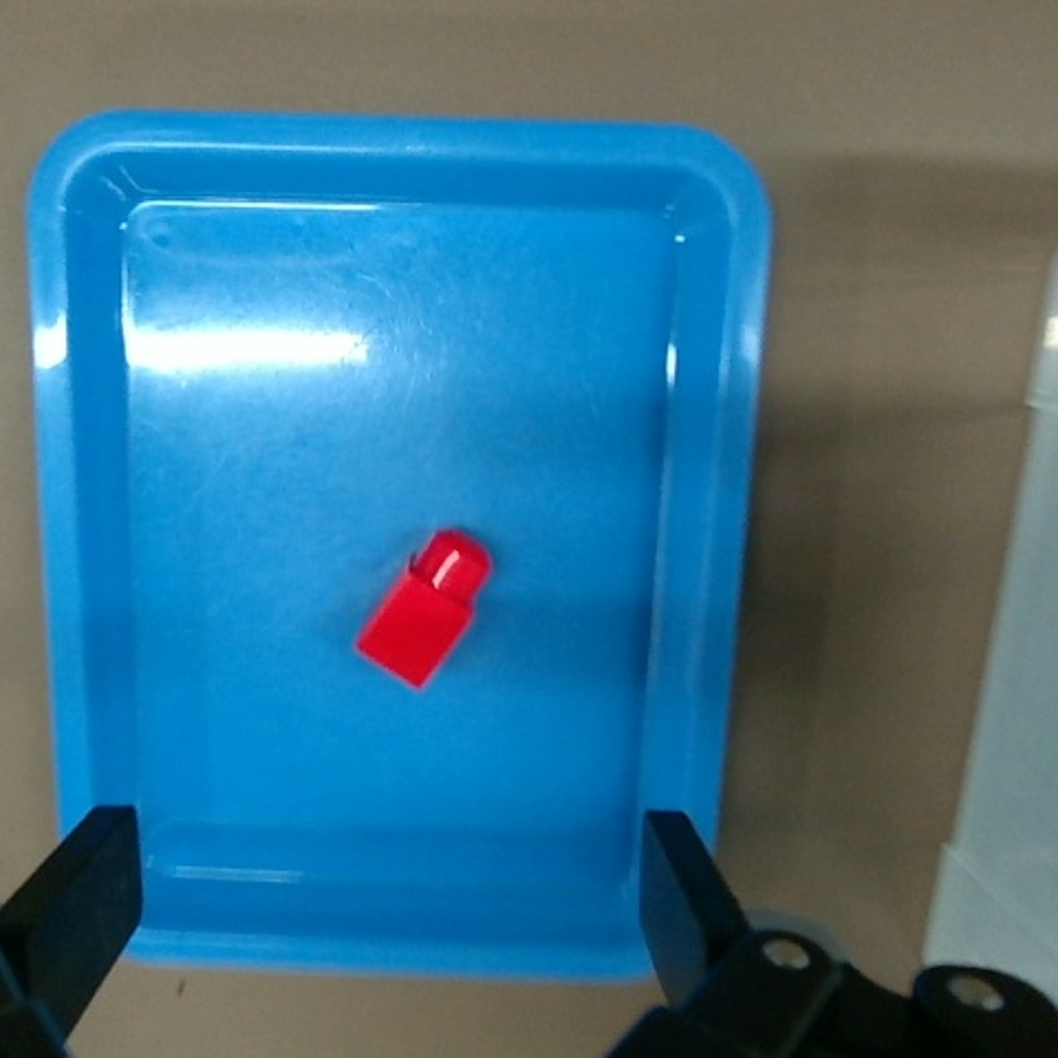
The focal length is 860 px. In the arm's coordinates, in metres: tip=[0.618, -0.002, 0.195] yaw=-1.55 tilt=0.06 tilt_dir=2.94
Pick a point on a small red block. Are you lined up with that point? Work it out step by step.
Small red block: pixel (424, 616)
Going straight down, the gripper lands at: (421, 642)
Offset right in the image ≈ 0.001 m
Offset up in the image ≈ 0.010 m
Image right, in the arm's axes = (cos(yaw), sin(yaw)) = (cos(-1.55), sin(-1.55)) = (0.021, -1.000)
Image up, in the arm's axes = (-sin(yaw), cos(yaw)) = (1.000, 0.021)
Move = offset right · image right + offset up · image up = 0.001 · (0.021, -1.000) + 0.010 · (1.000, 0.021) = (0.010, -0.001) m
New position = tip + move = (0.618, -0.002) + (0.010, -0.001) = (0.628, -0.003) m
Distance to move = √(0.010² + (-0.001)²) = 0.010 m
Lined up (within 0.02 m)? 0.010 < 0.02, so yes
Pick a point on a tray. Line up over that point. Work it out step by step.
Tray: pixel (336, 340)
Going straight down, the gripper lands at: (421, 642)
Offset right in the image ≈ -0.032 m
Offset up in the image ≈ 0.115 m
Image right, in the arm's axes = (cos(yaw), sin(yaw)) = (cos(-1.55), sin(-1.55)) = (0.021, -1.000)
Image up, in the arm's axes = (-sin(yaw), cos(yaw)) = (1.000, 0.021)
Move = offset right · image right + offset up · image up = -0.032 · (0.021, -1.000) + 0.115 · (1.000, 0.021) = (0.114, 0.034) m
New position = tip + move = (0.618, -0.002) + (0.114, 0.034) = (0.732, 0.032) m
Distance to move = √(0.114² + 0.034²) = 0.119 m
Lined up to begin with (within 0.02 m)? 0.119 ≥ 0.02, so no
